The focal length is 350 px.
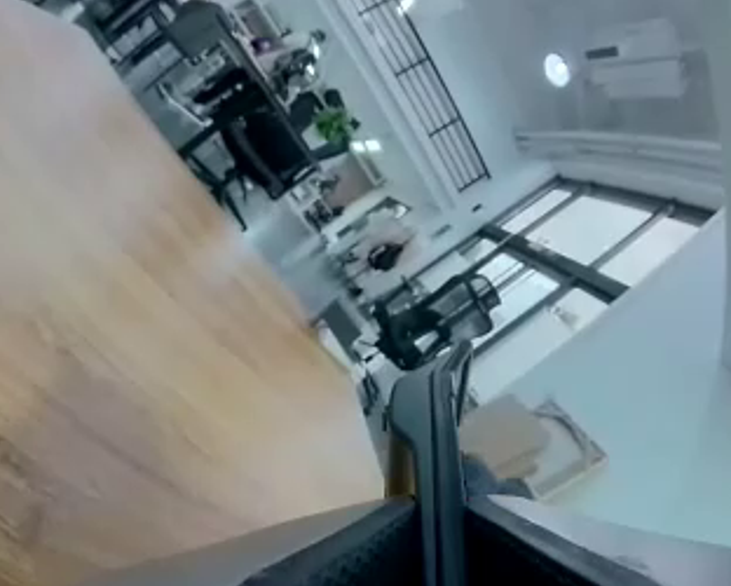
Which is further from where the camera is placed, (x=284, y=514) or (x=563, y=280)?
(x=563, y=280)

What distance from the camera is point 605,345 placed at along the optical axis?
104.39 inches

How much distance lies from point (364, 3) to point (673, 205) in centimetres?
591.7

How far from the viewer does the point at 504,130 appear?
6.481 meters

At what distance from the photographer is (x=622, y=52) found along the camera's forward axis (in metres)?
3.621

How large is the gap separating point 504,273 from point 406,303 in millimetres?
2883

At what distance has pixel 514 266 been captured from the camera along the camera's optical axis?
4.763 metres

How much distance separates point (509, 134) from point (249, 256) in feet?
23.697

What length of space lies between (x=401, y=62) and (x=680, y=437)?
6.688m

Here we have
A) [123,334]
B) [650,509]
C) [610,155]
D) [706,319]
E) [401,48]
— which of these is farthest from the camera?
[401,48]

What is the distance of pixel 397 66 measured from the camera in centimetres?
579.7

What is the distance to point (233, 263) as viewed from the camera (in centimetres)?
67.4

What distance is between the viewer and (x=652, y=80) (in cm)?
350.3

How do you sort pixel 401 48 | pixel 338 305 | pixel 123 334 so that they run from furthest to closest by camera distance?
pixel 401 48, pixel 338 305, pixel 123 334

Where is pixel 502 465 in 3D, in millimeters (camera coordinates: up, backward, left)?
(-1246, -2245, -959)

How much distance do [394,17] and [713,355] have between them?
22.219 ft

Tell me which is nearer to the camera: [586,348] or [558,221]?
[586,348]

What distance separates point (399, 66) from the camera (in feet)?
19.033

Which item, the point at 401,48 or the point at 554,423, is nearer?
the point at 554,423

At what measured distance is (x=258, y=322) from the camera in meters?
0.604

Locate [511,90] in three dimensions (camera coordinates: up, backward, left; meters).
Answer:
(4.047, -6.125, -2.707)

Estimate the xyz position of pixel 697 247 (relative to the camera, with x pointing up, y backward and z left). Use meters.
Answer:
(0.555, -2.701, -3.354)

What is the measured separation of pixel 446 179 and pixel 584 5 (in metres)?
3.728
